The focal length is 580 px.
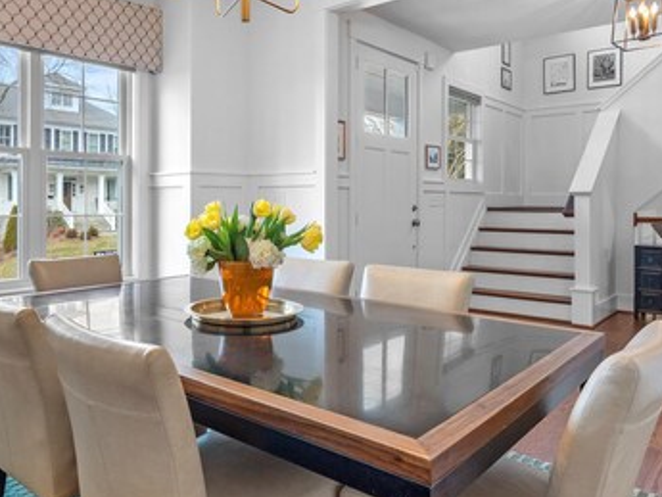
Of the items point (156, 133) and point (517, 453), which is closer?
point (517, 453)

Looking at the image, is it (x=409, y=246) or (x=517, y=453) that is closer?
(x=517, y=453)

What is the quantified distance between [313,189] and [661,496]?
8.23ft

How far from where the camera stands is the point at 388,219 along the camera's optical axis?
4.94 metres

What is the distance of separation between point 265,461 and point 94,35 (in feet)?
10.5

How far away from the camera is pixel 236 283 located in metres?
1.79

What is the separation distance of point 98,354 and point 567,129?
755 centimetres

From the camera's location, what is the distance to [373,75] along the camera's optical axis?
4.70 meters

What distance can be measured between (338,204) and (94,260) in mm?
1949

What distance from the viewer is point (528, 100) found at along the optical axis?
782cm

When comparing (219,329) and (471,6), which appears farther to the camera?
(471,6)

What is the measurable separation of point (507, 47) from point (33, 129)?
5.89 metres

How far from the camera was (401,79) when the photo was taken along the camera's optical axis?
5.08m

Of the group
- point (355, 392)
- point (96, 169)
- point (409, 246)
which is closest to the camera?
point (355, 392)

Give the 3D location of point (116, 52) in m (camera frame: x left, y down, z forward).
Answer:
(1.45, -1.32, 3.73)

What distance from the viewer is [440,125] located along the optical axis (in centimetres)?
575

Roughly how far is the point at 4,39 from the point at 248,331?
263 cm

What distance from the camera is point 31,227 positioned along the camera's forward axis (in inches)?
138

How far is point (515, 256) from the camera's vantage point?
20.5 feet

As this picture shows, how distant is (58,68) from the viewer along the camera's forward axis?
359 cm

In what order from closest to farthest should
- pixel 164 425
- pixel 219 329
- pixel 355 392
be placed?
1. pixel 164 425
2. pixel 355 392
3. pixel 219 329

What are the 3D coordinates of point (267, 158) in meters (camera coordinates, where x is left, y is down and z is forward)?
(0.48, -0.67, 4.22)

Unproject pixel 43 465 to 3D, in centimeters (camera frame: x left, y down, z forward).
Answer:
(74, 55, 146)
